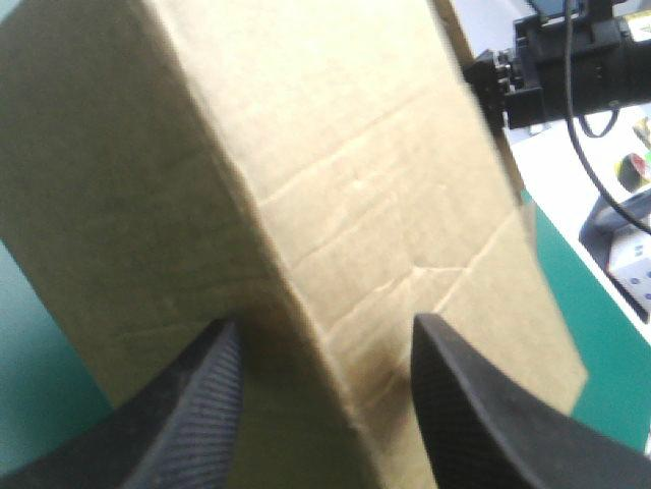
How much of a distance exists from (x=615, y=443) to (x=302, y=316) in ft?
0.194

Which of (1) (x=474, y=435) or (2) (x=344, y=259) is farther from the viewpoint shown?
(2) (x=344, y=259)

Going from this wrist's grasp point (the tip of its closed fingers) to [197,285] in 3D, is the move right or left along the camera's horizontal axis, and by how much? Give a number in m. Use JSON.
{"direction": "left", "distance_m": 0.031}

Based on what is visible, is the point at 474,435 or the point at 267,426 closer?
the point at 474,435

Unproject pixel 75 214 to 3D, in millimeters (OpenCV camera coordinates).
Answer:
(-67, -1, 138)

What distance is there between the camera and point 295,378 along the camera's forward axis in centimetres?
11.4

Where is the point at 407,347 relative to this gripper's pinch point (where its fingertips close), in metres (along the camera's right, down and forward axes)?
(0.020, 0.001, 0.009)

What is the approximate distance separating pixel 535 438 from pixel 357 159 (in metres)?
0.080

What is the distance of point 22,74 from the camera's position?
125 millimetres

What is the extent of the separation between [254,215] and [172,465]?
48mm

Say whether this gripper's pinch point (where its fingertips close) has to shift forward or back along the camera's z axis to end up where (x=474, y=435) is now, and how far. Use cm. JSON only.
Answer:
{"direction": "back", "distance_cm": 4.3}

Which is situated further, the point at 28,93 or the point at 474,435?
the point at 28,93

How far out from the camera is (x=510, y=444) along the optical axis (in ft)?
0.220

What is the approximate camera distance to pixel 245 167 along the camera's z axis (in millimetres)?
103

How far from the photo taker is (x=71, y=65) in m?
0.113

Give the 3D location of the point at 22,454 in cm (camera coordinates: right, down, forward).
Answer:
(-16.3, 12.8, 27.6)

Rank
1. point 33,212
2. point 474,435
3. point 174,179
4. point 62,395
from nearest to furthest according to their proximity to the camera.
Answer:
1. point 474,435
2. point 174,179
3. point 33,212
4. point 62,395

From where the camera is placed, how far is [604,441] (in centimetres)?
6.7

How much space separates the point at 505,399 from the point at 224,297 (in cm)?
6.4

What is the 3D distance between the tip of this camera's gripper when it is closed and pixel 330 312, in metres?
0.013

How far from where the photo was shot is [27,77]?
0.124m

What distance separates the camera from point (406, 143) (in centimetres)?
15.2

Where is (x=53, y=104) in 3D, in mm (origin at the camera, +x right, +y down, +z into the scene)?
(-65, -28, 123)

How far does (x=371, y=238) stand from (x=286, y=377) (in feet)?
0.131

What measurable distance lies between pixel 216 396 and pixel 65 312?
96 mm

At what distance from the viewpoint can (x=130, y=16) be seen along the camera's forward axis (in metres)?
0.098

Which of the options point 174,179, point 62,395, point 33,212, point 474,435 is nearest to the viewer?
point 474,435
